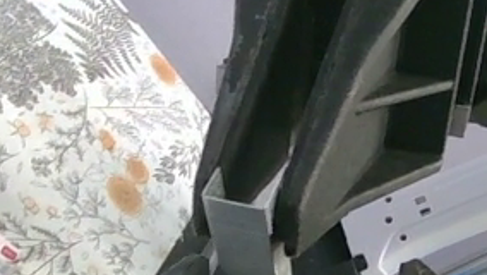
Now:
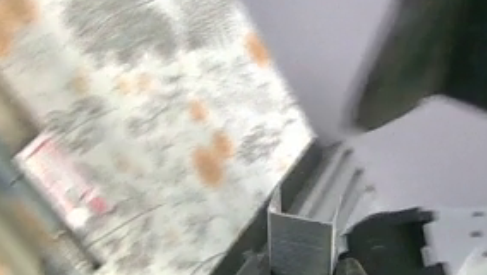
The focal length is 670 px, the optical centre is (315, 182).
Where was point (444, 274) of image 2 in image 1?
[366, 264]
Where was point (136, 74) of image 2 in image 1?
[35, 115]
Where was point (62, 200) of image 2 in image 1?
out of view
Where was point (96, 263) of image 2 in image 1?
out of view
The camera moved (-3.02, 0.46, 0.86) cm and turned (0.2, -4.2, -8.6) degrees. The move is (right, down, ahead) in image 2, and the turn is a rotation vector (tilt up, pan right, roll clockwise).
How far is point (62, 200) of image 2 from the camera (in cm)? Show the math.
Match in image 1: out of view, so can't triangulate
Depth by eye: about 40.9 cm
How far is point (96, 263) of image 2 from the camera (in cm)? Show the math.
Match in image 1: out of view, so can't triangulate
Depth by eye: about 38.9 cm
